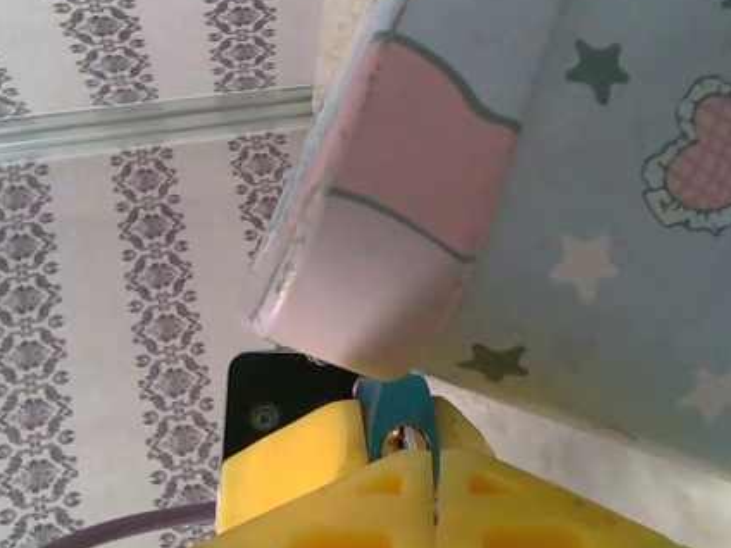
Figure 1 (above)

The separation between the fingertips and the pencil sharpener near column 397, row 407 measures 0.8 inches.
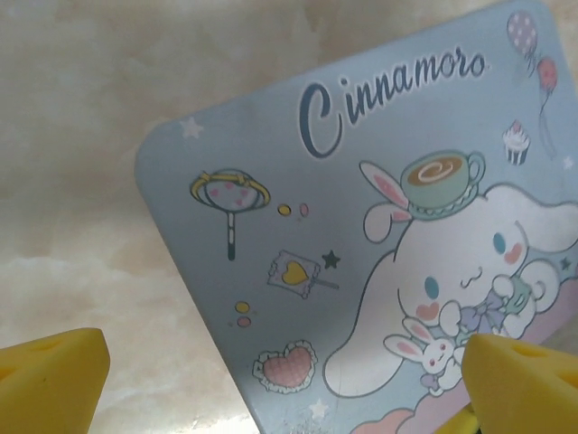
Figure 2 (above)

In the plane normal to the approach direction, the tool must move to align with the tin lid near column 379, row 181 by 1.3 inches right and 1.2 inches up.
